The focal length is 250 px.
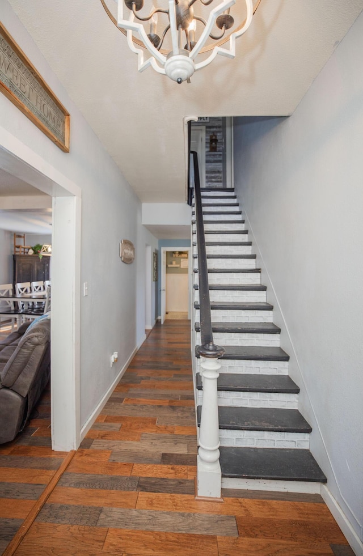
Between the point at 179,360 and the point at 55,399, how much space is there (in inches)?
83.6

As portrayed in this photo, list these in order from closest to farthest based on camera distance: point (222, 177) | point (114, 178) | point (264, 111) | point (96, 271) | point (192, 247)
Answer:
point (264, 111)
point (96, 271)
point (114, 178)
point (192, 247)
point (222, 177)

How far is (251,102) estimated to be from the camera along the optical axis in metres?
1.69

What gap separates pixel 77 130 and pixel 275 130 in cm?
167

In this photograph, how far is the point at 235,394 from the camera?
183 cm

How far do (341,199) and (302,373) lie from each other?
1183 millimetres

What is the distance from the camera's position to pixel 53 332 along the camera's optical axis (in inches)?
69.0

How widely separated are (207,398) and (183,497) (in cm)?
61

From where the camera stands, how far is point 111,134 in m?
2.12

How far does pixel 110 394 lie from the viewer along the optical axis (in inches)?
102

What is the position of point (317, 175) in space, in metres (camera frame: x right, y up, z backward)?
(0.85, 0.63, -1.52)

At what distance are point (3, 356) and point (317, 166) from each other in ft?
10.7

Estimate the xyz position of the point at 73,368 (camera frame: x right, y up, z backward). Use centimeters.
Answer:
(-77, -65, -175)

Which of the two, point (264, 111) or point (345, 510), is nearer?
point (345, 510)

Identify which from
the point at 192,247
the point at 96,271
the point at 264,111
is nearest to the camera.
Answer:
the point at 264,111

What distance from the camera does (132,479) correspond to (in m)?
1.56

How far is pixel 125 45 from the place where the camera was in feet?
4.05

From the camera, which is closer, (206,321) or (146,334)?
(206,321)

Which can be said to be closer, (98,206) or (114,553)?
(114,553)

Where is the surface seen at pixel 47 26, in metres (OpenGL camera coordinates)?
(-0.63, 1.19, -1.16)

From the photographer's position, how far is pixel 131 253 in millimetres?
3459

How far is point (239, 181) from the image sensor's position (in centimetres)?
407

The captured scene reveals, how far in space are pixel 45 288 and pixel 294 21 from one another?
781 centimetres
